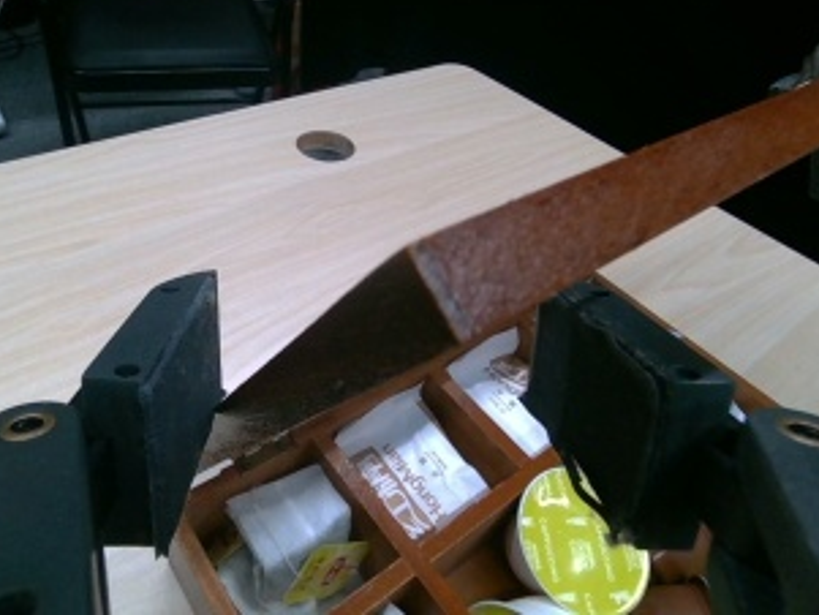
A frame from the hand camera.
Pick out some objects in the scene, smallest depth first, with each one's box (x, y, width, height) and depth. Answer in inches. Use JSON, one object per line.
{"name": "brown wooden box", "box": [169, 348, 392, 267], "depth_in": 9.6}
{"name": "white sugar packet", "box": [337, 386, 150, 153], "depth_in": 9.8}
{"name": "white sugar packet", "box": [449, 329, 101, 128], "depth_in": 11.0}

